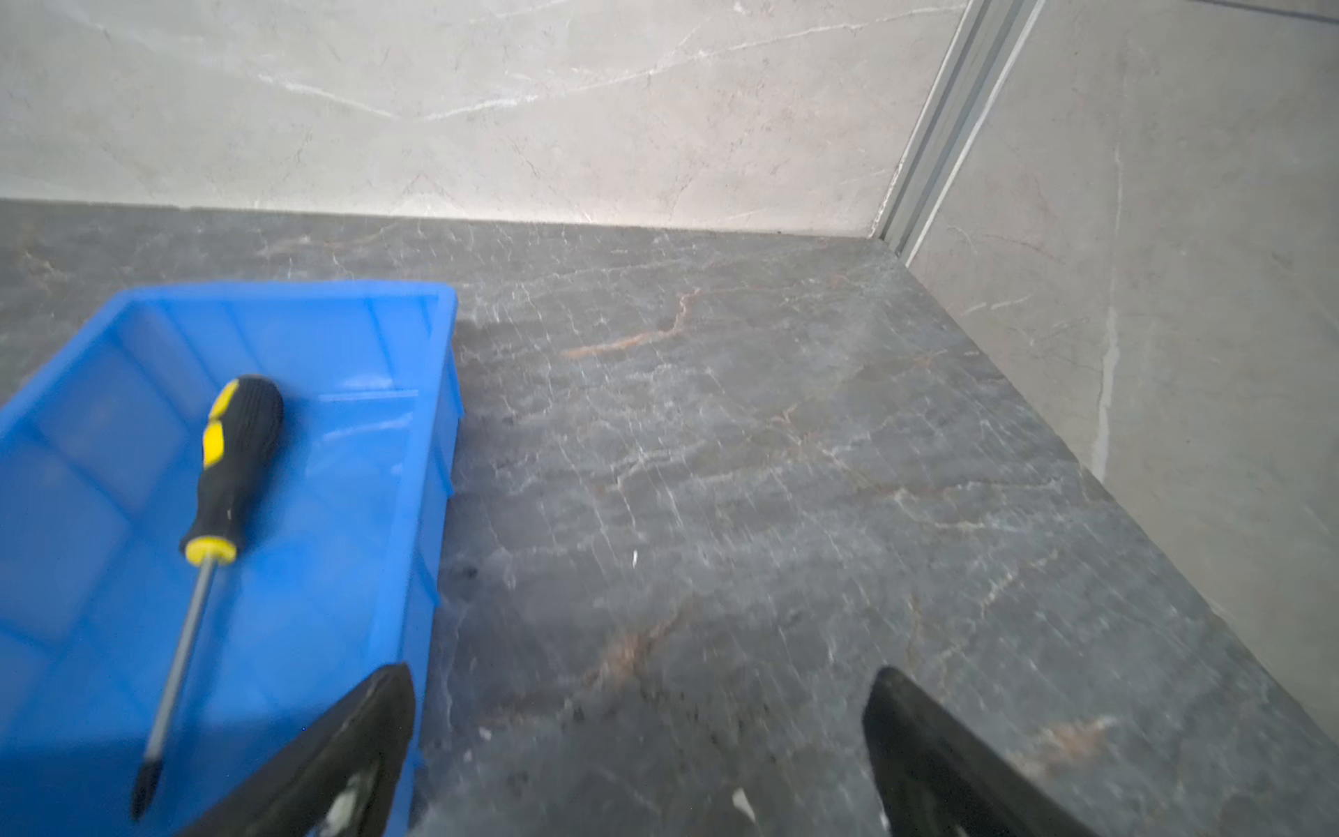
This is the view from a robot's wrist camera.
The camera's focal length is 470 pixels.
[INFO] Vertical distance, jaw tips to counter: 8.1 cm
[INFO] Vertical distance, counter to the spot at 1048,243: 5.2 cm
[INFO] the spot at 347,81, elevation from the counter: 7.9 cm
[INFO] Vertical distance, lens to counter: 18.3 cm
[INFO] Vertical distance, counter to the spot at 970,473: 0.0 cm
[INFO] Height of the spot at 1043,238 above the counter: 5.2 cm
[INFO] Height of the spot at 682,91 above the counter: 9.2 cm
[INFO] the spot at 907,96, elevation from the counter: 10.2 cm
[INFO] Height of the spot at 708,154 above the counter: 5.1 cm
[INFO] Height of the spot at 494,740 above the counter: 0.0 cm
